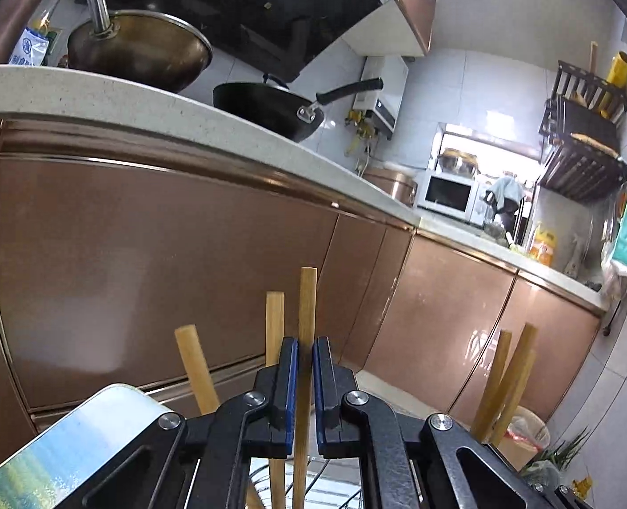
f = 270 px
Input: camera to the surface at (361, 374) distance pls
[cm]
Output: Approximately 115.6 centimetres.
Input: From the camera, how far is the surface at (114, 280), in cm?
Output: Approximately 24.1 centimetres.
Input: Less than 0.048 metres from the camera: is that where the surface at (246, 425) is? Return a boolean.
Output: False
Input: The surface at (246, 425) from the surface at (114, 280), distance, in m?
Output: Approximately 0.267 metres.
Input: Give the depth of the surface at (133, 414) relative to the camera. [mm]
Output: Approximately 221 millimetres.
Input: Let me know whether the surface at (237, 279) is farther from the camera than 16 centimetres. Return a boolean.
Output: True
